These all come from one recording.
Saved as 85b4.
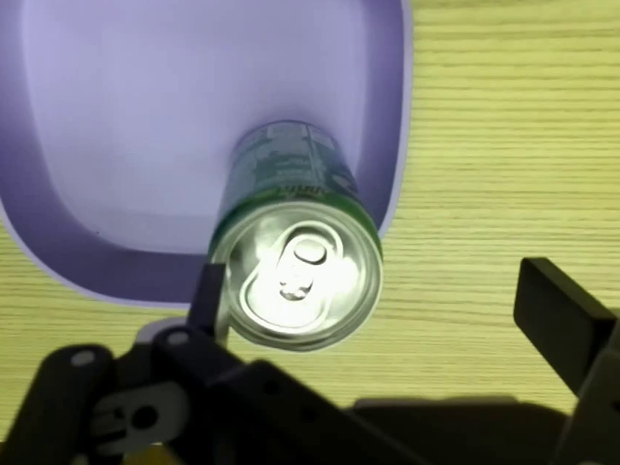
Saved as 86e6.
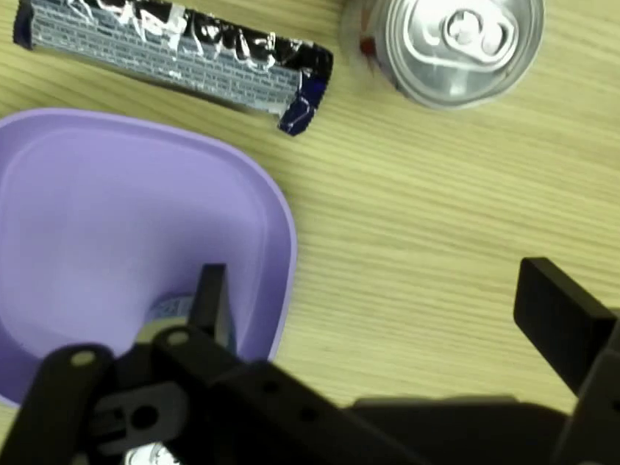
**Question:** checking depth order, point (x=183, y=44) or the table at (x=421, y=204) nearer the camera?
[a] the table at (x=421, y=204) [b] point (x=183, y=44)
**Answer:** [b]

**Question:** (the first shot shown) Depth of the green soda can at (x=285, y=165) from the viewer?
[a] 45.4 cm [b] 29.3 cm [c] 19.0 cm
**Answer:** [c]

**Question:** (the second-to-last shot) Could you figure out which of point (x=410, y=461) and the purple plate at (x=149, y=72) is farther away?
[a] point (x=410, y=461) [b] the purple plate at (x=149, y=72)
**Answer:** [b]

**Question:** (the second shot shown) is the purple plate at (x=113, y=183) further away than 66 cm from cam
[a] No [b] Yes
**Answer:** [a]

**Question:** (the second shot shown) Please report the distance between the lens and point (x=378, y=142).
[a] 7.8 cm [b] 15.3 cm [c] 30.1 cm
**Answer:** [c]

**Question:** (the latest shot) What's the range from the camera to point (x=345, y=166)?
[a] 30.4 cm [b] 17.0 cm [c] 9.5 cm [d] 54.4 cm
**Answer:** [a]

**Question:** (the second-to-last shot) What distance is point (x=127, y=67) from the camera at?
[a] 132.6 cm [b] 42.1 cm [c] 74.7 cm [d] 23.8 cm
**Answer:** [d]

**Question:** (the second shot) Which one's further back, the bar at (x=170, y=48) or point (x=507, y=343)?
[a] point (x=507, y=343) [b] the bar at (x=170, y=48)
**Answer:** [a]

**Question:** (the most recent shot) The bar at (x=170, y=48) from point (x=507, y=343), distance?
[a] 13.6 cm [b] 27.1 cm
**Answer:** [b]

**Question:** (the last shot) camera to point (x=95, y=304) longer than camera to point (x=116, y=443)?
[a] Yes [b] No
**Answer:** [a]

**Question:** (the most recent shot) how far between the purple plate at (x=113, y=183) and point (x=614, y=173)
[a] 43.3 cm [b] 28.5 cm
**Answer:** [b]

